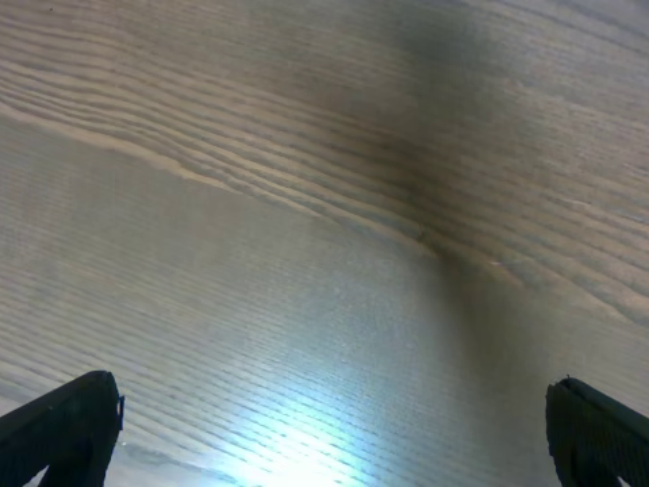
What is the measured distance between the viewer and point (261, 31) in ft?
1.118

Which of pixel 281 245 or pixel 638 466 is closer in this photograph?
pixel 638 466

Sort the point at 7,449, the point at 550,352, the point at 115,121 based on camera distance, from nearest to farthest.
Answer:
the point at 7,449
the point at 550,352
the point at 115,121

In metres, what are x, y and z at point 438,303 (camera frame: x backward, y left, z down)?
(-0.306, -0.080, 0.042)

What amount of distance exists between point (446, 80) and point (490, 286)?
0.156 metres

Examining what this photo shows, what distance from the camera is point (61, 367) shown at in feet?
1.039

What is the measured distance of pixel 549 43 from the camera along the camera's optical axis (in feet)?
1.069

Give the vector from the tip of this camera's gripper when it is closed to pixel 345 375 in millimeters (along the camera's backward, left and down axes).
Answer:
(-209, -13, 58)

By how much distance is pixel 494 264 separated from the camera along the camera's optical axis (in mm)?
307

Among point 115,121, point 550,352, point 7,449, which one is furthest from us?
point 115,121

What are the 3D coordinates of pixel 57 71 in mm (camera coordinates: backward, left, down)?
(-346, 210, -135)

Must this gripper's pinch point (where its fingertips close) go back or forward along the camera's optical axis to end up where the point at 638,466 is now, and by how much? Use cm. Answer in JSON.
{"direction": "back", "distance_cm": 2.9}

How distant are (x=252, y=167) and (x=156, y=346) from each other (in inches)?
5.77

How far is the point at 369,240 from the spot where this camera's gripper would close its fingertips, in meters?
0.225

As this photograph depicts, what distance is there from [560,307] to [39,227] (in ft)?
1.256

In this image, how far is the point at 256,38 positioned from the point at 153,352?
247mm

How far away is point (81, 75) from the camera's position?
1.131 ft

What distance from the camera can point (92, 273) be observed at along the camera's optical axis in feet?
1.062

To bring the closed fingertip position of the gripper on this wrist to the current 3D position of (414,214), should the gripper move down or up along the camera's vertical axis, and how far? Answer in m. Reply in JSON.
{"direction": "up", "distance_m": 0.055}

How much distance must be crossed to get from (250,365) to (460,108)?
0.790ft

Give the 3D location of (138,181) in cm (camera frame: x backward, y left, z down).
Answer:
(-33.1, 13.9, -4.6)

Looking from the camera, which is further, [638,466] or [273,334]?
[273,334]

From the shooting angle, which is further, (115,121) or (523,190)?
(115,121)

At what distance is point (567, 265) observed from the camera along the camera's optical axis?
0.998 ft

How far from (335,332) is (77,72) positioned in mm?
283

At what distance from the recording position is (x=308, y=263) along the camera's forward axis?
315mm

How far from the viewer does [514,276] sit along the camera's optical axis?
1.002ft
